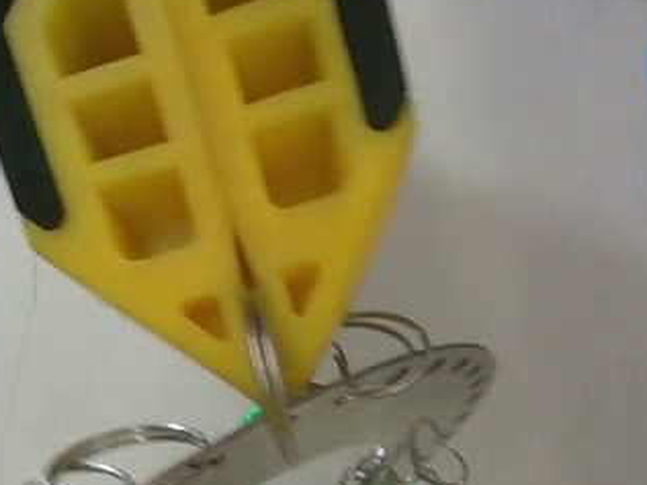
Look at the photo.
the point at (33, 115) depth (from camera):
9.6 cm
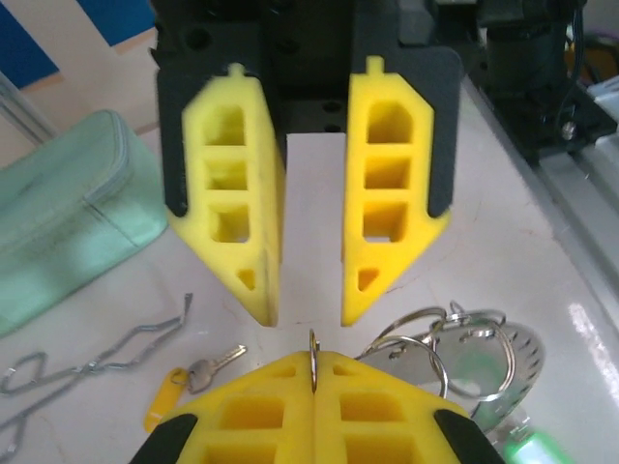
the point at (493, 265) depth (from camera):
26.5 cm
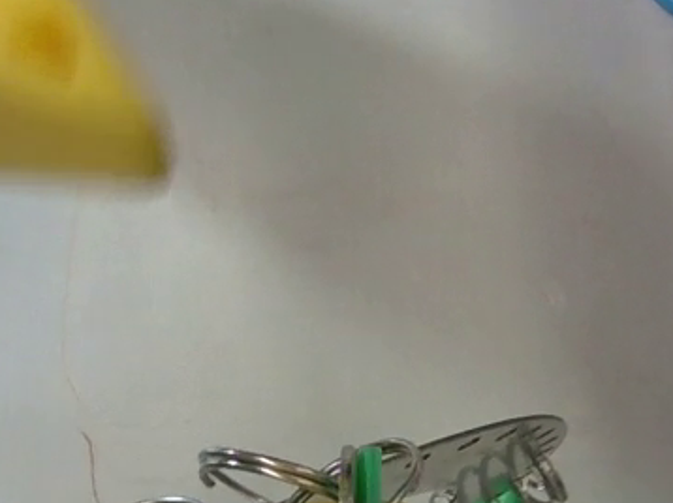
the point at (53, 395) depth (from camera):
26.8 cm
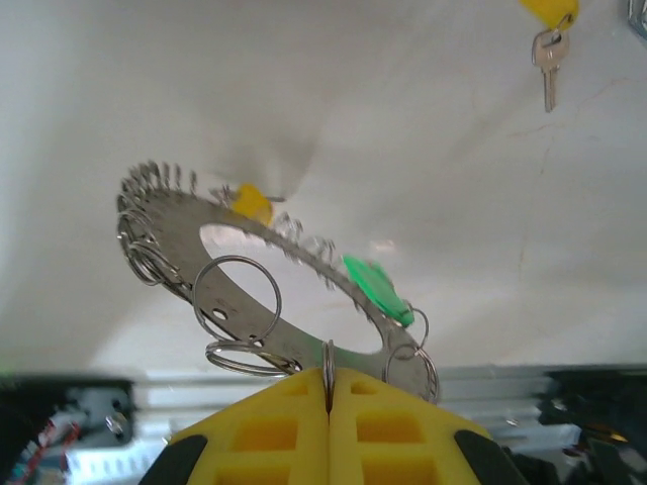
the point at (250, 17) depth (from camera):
22.7 cm
